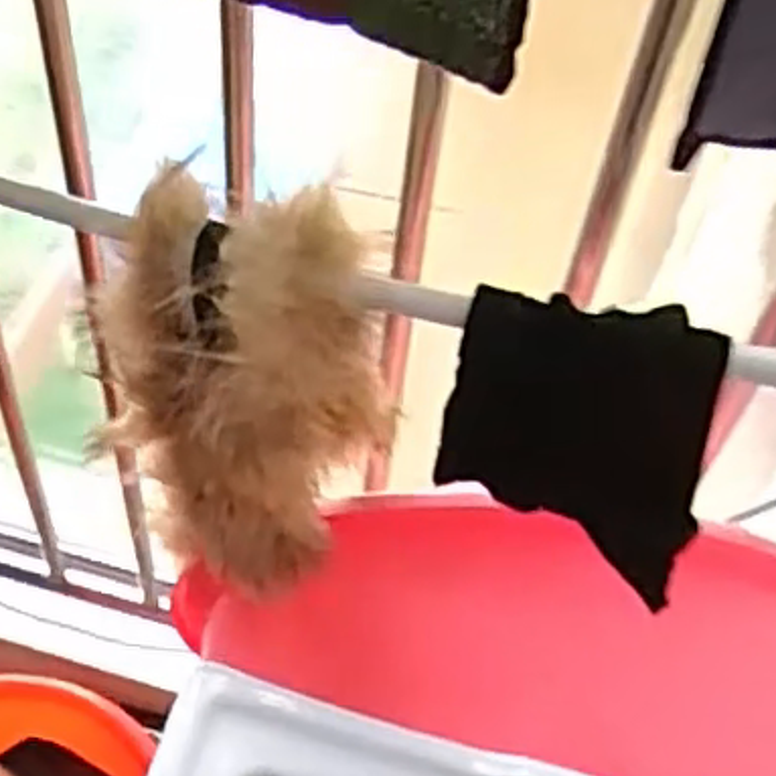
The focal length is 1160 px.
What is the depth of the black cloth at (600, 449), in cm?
57.3
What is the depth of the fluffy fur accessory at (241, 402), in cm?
66.3
